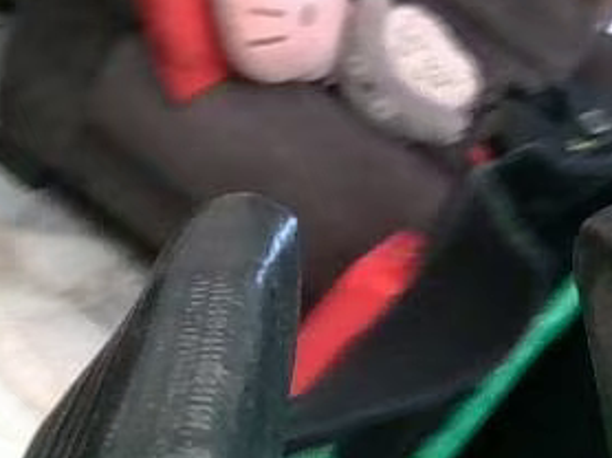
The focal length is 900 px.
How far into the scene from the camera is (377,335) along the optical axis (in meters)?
0.196

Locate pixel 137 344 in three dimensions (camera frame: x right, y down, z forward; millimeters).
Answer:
(-13, 9, 69)

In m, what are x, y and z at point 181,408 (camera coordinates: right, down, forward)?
(-0.008, 0.012, 0.063)

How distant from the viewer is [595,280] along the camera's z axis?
9.4 centimetres

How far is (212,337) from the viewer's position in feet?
0.225

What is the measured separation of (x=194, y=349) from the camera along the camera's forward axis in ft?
0.221

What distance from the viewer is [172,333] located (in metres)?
0.069

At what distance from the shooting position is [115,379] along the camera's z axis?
67 millimetres

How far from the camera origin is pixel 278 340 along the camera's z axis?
7.6 centimetres

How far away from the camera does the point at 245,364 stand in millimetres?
67

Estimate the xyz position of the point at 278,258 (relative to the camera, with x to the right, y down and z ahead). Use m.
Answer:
(-0.002, 0.003, 0.082)

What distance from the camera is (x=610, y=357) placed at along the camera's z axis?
3.52 inches
